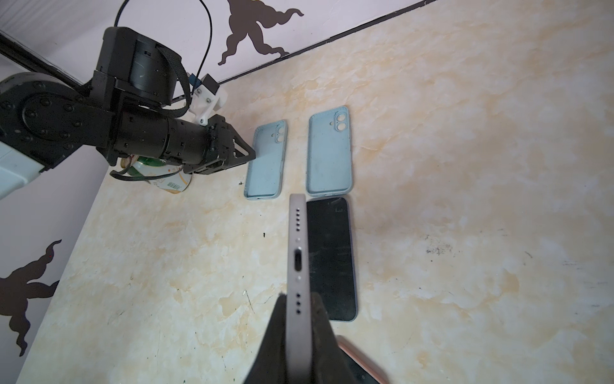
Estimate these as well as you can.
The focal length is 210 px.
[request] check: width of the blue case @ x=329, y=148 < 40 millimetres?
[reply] No
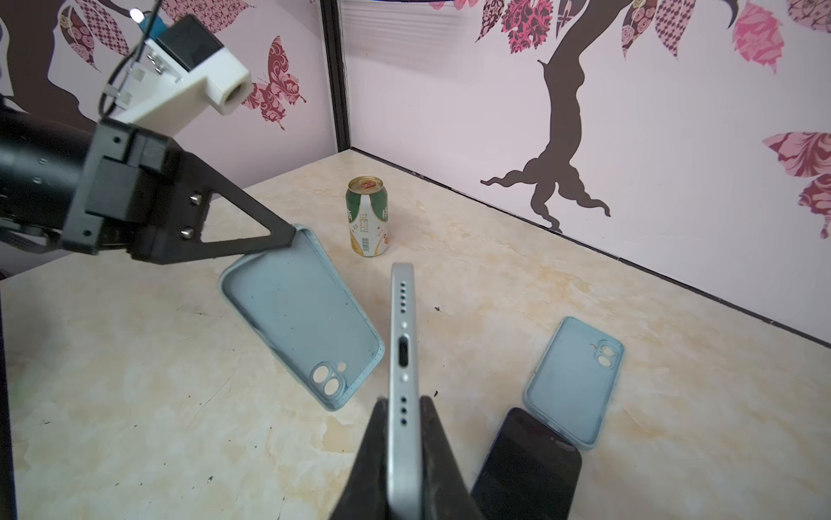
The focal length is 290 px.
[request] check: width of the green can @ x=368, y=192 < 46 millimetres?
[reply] No
